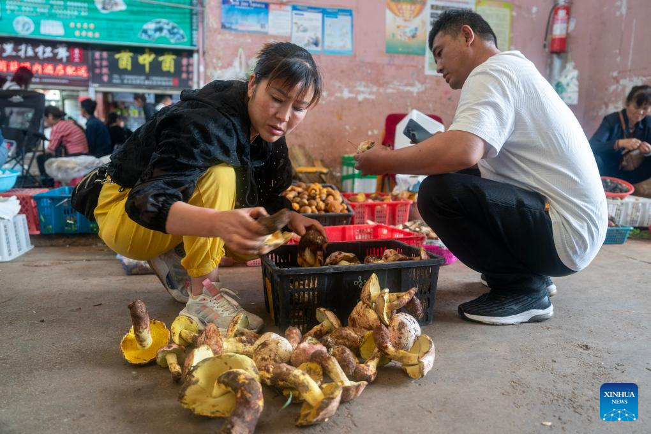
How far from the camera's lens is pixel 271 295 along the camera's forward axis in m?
2.01

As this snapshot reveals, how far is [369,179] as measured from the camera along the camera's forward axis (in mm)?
5953

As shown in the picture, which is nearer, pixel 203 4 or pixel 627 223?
pixel 627 223

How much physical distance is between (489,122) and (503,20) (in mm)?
5740

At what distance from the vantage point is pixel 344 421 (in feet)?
4.24

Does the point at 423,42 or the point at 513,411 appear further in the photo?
the point at 423,42

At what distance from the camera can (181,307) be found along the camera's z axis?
224 centimetres

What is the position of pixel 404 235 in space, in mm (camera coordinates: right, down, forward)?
(452, 104, 2729)

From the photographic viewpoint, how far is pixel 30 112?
562 centimetres

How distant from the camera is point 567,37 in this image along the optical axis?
22.2 ft

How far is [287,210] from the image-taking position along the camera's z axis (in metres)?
1.36

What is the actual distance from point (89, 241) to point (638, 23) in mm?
6435

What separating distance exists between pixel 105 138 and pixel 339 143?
10.2 ft

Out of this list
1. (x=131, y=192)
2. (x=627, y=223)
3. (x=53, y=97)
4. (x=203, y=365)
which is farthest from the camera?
(x=53, y=97)

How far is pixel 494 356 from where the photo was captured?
5.67ft

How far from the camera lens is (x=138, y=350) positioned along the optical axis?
1630 mm

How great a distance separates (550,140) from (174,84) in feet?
17.8

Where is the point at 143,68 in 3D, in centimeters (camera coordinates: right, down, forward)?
(-237, -193, 620)

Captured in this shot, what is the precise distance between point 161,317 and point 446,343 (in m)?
1.22

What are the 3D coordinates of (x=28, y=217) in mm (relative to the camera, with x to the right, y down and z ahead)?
(-2407, 8, 3857)

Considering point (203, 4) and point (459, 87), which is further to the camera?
point (203, 4)

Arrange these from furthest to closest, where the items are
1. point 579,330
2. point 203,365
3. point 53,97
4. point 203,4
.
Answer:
point 53,97
point 203,4
point 579,330
point 203,365

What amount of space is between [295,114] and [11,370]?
128 centimetres
